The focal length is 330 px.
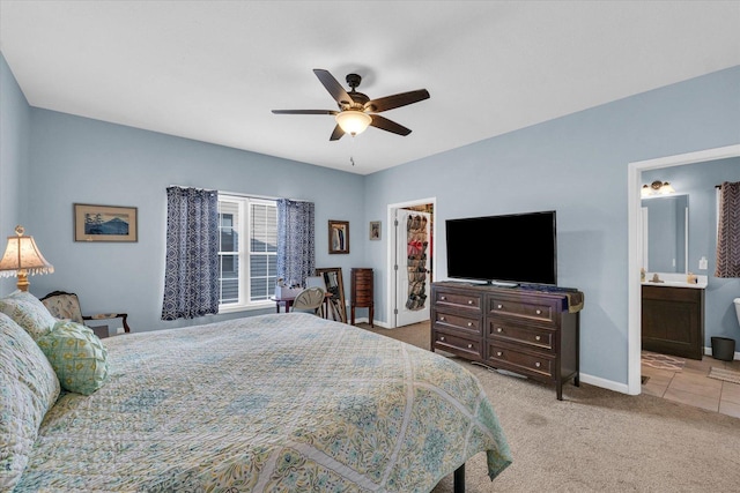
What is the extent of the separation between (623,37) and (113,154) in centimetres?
491

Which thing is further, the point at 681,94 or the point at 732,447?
the point at 681,94

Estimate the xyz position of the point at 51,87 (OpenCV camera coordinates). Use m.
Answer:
(-2.84, -1.42, 2.92)

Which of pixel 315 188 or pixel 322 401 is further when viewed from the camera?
pixel 315 188

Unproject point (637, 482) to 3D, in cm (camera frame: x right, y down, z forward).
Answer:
(157, 139, 193)

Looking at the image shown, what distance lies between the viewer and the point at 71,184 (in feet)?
11.6

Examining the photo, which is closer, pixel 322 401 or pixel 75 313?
pixel 322 401

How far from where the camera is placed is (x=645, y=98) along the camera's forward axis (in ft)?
9.73

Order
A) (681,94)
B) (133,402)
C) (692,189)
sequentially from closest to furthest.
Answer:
(133,402), (681,94), (692,189)

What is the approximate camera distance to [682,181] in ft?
14.1

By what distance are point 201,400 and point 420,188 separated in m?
4.30

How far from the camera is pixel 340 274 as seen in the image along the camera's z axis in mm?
5746

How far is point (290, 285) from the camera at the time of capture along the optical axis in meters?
4.96

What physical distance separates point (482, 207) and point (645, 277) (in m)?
2.57

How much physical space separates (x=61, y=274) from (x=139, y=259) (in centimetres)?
69

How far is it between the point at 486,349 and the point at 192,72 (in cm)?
382

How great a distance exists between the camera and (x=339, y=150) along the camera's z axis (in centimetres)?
467

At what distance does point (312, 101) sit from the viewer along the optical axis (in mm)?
3131

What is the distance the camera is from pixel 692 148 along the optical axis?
2748mm

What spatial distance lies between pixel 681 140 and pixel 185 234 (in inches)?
205

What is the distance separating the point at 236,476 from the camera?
3.20 feet

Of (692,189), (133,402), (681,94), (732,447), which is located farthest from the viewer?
(692,189)

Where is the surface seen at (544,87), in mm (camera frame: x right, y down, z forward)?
(1529, -1402, 2877)
